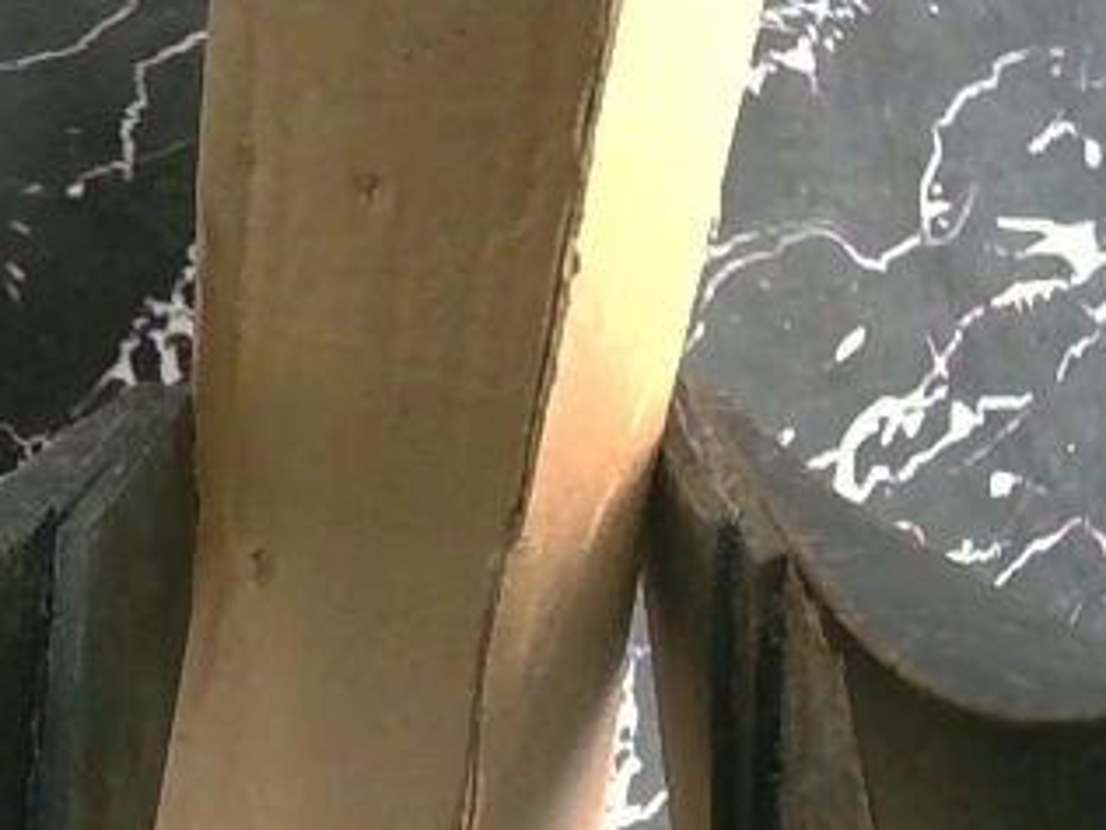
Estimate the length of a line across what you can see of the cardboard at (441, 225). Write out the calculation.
Actual span ≈ 4.6 cm
Edges: (199, 199), (700, 254)
Span in the image = √((700 − 199)² + (254 − 199)²) = 504 px
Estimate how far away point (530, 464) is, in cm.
12.1
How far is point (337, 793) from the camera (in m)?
0.14
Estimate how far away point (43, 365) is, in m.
0.24
